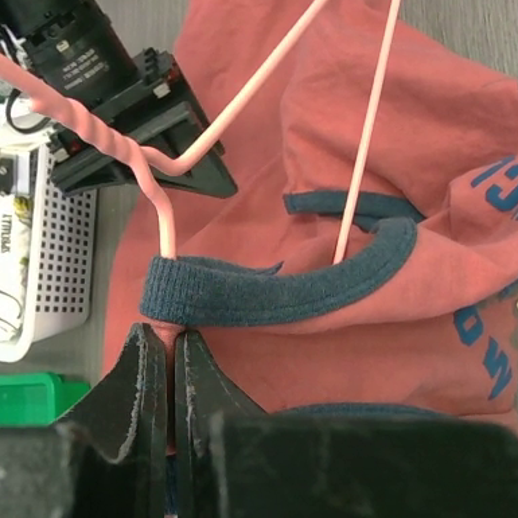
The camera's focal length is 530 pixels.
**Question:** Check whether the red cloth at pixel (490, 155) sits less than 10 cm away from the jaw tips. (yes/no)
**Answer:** No

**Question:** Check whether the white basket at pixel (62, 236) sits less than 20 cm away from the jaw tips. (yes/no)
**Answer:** No

